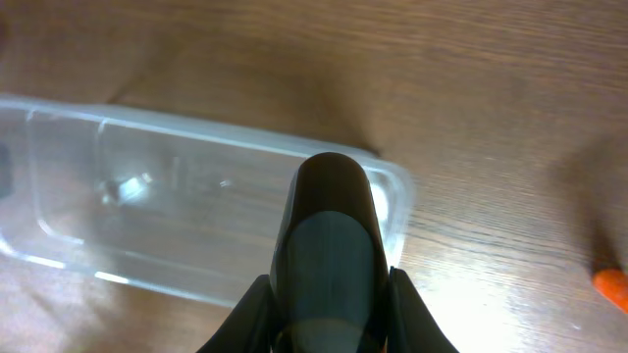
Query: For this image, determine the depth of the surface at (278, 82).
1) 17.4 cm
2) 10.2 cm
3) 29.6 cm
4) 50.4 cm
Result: 3
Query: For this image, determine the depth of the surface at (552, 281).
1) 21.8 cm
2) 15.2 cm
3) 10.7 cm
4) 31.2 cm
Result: 4
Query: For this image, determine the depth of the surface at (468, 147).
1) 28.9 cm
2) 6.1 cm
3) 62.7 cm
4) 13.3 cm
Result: 1
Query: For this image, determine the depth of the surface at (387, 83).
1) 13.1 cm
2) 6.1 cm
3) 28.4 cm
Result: 3
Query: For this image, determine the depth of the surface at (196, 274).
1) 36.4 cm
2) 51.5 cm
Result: 1
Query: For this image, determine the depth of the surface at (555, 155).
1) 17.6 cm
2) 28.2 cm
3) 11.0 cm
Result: 2
